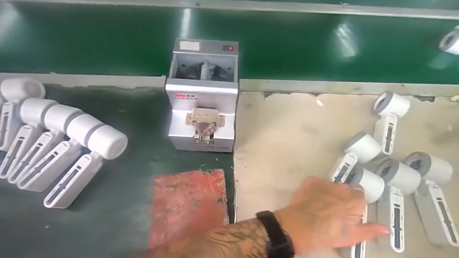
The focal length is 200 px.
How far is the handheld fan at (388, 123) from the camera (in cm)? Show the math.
Opposite edges: (404, 96), (382, 153)
True span ≈ 13.9 cm
Apparent span = sqrt((404 - 382)^2 + (153 - 96)^2) = 61 px
Distance = focal length * true span / apparent span = 200 * 13.9 / 61 = 45.6 cm
